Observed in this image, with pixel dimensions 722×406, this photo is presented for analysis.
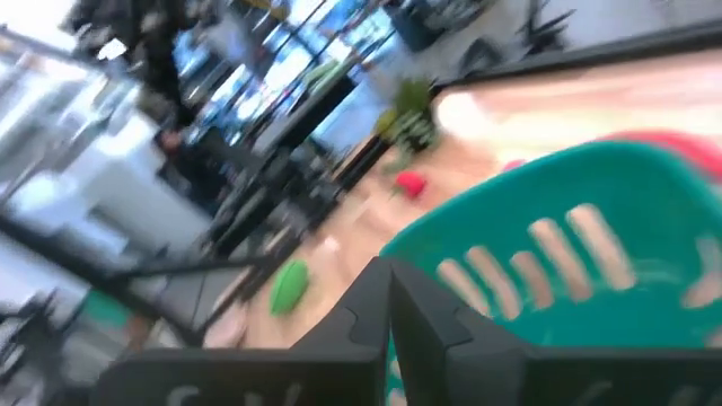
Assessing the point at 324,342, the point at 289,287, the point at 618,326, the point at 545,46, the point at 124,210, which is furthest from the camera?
the point at 124,210

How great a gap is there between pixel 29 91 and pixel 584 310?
17.054 feet

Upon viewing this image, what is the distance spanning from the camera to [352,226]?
0.630m

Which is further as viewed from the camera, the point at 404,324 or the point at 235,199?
the point at 235,199

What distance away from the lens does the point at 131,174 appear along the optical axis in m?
4.092

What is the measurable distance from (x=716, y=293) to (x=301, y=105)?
997 mm

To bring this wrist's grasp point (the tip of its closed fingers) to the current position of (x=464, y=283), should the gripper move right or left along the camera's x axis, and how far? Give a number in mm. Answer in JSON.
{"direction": "right", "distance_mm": 72}

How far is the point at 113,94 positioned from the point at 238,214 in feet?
12.982

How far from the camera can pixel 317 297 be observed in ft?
1.793

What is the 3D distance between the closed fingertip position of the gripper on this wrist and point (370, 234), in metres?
0.450

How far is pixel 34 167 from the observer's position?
12.557ft

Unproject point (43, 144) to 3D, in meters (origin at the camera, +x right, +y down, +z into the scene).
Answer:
(-3.352, -0.644, 3.851)

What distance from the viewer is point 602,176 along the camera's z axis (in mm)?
209

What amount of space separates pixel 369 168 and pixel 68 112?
4.555 metres

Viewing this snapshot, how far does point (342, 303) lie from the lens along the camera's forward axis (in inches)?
2.89

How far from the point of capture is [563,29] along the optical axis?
0.971 meters

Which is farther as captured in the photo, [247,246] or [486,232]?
[247,246]

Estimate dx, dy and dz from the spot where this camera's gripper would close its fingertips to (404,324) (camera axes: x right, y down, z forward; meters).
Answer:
(0.000, 0.009, -0.025)

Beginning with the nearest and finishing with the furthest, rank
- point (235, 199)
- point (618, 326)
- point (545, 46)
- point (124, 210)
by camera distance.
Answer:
point (618, 326), point (545, 46), point (235, 199), point (124, 210)

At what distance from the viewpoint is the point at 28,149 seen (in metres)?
3.810

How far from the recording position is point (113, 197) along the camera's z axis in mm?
4045

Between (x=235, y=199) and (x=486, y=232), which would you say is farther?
(x=235, y=199)

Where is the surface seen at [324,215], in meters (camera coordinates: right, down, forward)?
(-0.069, 0.022, 0.750)

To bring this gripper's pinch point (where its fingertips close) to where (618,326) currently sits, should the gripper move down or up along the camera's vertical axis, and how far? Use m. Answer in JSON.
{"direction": "down", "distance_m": 0.056}

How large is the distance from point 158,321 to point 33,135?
14.645ft

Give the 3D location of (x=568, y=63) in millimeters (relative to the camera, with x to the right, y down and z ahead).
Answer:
(267, -180, 461)

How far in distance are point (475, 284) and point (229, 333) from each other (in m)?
0.518
